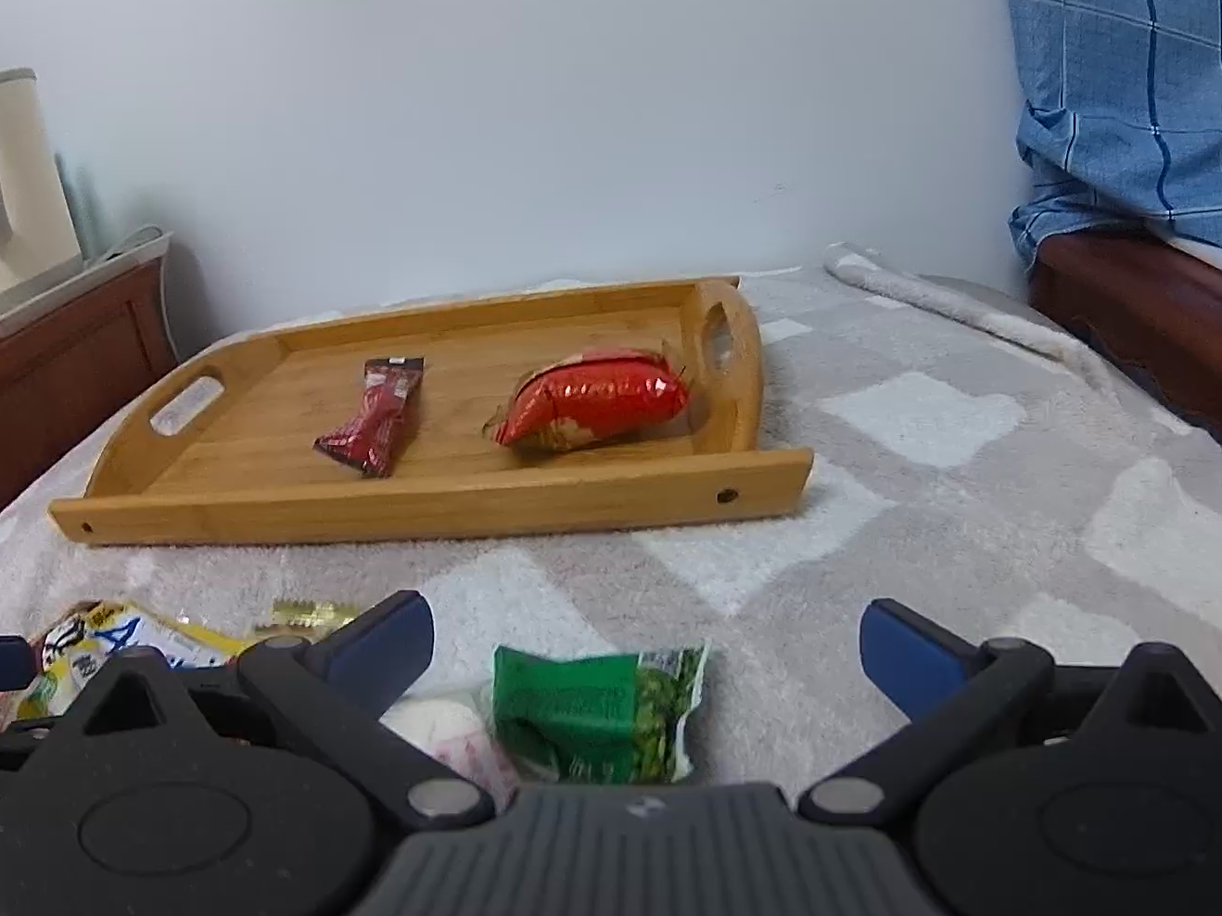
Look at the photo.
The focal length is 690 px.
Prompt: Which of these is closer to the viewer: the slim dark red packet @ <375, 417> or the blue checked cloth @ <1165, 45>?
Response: slim dark red packet

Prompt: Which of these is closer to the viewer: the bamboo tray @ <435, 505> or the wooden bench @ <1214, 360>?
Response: bamboo tray

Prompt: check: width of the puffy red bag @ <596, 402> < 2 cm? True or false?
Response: false

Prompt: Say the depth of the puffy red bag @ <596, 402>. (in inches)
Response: 11.3

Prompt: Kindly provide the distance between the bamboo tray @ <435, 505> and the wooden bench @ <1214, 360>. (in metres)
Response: 0.455

